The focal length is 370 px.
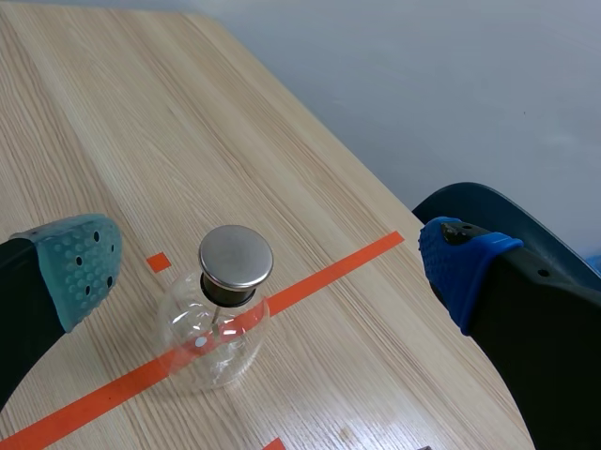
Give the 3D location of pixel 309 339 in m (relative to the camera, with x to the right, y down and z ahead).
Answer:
(0.003, 0.123, 0.387)

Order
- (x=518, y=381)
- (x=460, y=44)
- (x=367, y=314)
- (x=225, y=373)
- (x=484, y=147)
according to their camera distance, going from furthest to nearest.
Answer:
(x=484, y=147), (x=460, y=44), (x=367, y=314), (x=225, y=373), (x=518, y=381)

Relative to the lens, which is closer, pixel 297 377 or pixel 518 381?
pixel 518 381

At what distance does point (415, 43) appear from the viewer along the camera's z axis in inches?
29.55

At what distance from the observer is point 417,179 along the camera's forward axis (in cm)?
100.2

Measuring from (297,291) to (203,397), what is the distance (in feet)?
0.492

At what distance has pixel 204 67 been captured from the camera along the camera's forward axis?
0.672 m

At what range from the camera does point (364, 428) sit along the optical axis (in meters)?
0.345

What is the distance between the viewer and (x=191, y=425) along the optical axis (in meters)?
0.301

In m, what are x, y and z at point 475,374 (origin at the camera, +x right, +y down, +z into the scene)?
(0.199, 0.179, 0.428)

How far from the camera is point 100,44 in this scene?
61.2 cm

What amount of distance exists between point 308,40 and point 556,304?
826 millimetres

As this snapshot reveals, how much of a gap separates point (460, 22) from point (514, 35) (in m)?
0.107

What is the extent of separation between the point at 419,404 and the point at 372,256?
0.617 feet

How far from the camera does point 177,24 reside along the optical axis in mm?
745

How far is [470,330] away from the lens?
94 mm

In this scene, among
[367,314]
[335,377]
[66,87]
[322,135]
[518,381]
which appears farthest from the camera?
[322,135]

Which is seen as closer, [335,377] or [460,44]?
[335,377]

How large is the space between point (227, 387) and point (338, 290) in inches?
6.74

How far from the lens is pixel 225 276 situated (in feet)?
0.742

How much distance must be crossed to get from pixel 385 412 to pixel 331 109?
0.709m

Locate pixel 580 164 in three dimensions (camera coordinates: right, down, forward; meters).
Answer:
(0.678, -0.144, 0.895)

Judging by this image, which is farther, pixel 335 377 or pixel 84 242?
pixel 335 377
